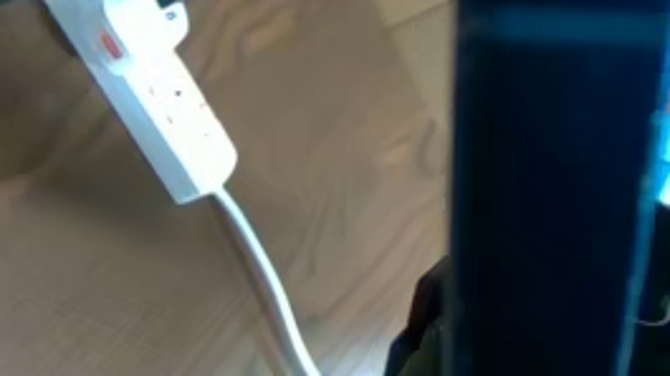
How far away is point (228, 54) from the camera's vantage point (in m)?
0.72

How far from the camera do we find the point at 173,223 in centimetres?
61.0

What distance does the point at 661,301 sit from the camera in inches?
6.44

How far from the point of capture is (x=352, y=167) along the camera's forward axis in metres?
0.82

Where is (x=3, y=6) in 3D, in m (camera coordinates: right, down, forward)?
(-0.201, -0.115, 0.549)

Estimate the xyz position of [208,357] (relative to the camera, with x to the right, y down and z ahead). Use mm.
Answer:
(-81, 113, 599)

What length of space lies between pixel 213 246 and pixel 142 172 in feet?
0.25

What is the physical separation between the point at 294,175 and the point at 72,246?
24.1cm

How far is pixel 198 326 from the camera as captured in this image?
0.60 m

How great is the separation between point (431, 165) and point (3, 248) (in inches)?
21.52

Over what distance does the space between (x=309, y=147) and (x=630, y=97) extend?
73.1cm

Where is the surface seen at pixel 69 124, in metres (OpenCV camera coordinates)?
(-0.164, -0.042, 0.562)

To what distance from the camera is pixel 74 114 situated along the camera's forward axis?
0.57 metres

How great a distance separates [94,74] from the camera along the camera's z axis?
1.916ft

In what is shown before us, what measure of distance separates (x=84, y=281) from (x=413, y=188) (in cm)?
44.1

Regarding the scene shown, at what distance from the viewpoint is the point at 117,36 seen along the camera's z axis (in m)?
0.55

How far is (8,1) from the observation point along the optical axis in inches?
21.76
